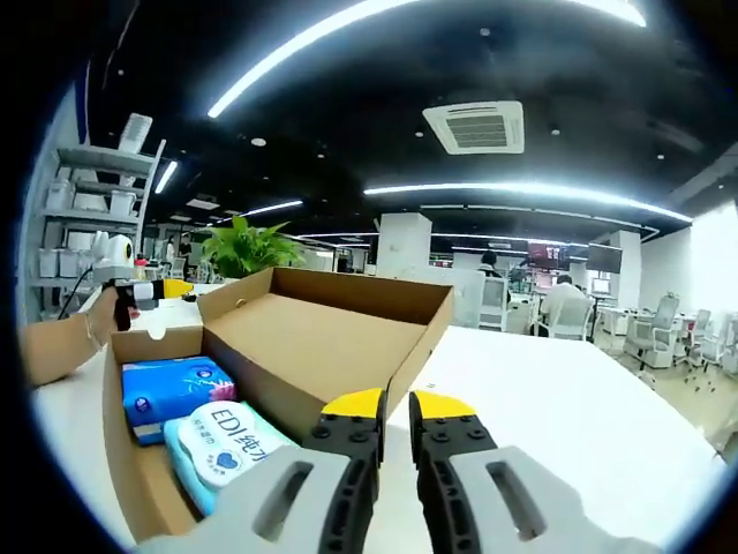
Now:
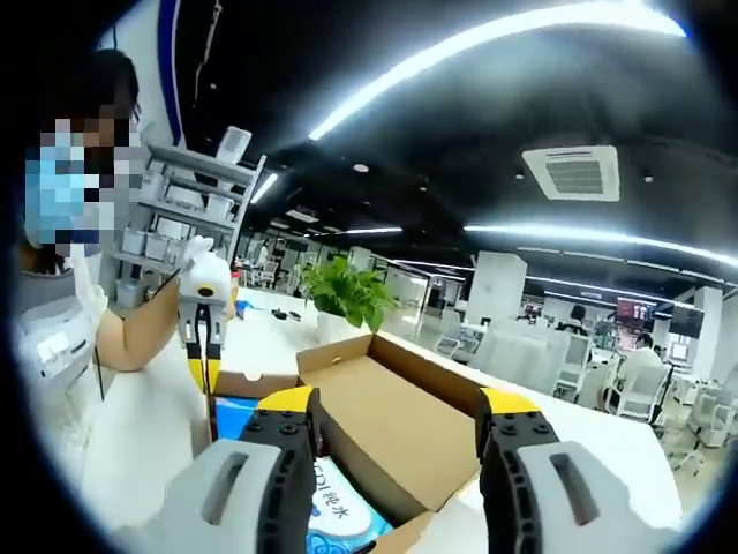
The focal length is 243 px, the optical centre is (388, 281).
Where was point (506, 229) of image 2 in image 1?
[408, 188]
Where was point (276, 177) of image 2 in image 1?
[175, 164]
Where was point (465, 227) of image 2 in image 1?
[366, 191]
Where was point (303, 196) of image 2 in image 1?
[203, 182]
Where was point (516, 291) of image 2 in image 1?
[423, 249]
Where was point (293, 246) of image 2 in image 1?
[198, 238]
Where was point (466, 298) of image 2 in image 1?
[373, 262]
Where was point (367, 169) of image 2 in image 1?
[265, 142]
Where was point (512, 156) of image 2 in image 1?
[412, 115]
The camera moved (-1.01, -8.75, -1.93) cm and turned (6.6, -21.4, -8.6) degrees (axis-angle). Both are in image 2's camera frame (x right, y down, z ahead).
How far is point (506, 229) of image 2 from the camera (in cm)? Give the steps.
Match in image 1: (408, 188)
Lens distortion: too large to triangulate
Depth by eye ~ 358.7 cm
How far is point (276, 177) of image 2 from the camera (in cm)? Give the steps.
Match in image 1: (175, 164)
Lens distortion: too large to triangulate
Depth by eye ~ 386.0 cm
